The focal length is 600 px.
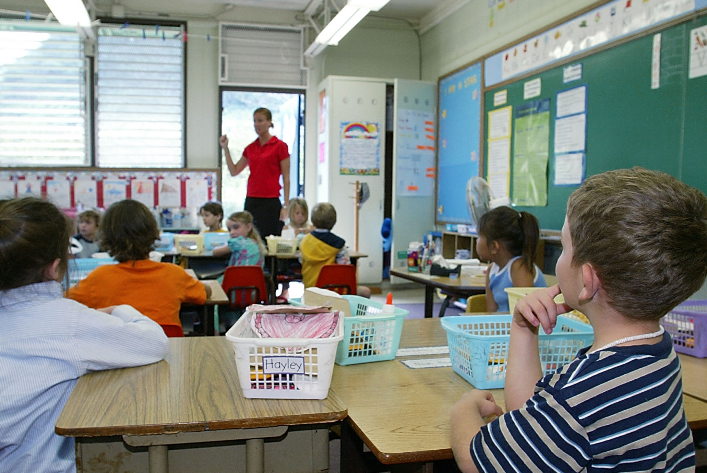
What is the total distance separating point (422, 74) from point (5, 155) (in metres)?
4.99

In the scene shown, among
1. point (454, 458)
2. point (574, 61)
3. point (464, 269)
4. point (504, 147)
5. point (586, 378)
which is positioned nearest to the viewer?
point (586, 378)

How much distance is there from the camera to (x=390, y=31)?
7.53m

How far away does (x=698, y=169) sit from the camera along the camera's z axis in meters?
3.60

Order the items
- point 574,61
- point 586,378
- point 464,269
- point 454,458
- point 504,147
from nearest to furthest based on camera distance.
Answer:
point 586,378 → point 454,458 → point 464,269 → point 574,61 → point 504,147

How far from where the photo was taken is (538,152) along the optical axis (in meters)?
5.11

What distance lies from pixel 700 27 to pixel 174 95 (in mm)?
5383

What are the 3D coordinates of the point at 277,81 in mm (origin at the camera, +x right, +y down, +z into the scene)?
(-931, -1871, 7314)

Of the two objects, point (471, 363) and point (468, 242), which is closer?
point (471, 363)

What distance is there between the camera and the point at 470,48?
6375 mm

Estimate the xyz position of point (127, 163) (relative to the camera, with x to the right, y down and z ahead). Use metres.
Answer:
(-2.65, -0.85, 6.95)

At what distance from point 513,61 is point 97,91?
4.56m

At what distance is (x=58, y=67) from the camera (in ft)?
22.0

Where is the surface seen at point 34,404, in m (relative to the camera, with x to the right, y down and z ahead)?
(-0.65, 0.34, 1.19)

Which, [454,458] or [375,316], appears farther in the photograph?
[375,316]

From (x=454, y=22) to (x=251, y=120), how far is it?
8.78ft

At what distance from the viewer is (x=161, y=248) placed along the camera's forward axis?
4645 mm

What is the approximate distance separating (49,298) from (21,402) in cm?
23

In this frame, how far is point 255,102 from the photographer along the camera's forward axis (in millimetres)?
7472

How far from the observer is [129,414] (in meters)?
1.10

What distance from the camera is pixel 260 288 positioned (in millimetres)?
3813

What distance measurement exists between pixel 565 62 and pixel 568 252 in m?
4.32

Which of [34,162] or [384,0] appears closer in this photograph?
[384,0]
